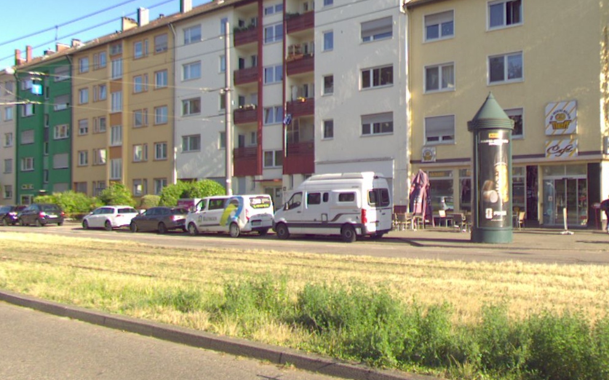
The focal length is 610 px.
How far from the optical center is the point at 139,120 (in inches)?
2104

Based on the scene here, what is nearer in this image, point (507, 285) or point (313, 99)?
point (507, 285)

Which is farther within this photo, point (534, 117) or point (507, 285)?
point (534, 117)

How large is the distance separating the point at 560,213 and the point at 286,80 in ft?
65.0

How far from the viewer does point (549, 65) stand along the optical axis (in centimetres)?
2907

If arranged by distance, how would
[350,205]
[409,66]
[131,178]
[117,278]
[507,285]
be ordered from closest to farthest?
[507,285], [117,278], [350,205], [409,66], [131,178]

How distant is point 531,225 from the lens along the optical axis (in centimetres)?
2964

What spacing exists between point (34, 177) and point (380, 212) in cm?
5198

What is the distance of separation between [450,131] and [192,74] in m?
23.8

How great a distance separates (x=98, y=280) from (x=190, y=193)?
32.6 meters

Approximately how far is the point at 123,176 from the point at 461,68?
108 feet

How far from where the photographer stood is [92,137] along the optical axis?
58967mm

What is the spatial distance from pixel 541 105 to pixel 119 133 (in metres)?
38.1

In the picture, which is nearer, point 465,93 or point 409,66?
point 465,93

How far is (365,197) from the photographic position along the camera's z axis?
2462cm

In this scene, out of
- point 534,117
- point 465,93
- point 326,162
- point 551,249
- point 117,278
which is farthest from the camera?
point 326,162

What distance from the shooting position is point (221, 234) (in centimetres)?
3084

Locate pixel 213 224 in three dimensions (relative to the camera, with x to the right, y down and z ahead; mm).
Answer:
(-4442, 1685, 31200)

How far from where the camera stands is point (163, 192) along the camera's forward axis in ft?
149

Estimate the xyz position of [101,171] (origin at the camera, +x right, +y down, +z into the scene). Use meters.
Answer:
(-18.08, -1.63, 57.70)

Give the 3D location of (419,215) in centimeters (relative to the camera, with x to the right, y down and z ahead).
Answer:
(585, 126, 3066)

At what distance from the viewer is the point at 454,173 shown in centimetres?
3271

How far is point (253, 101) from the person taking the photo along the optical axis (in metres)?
45.7
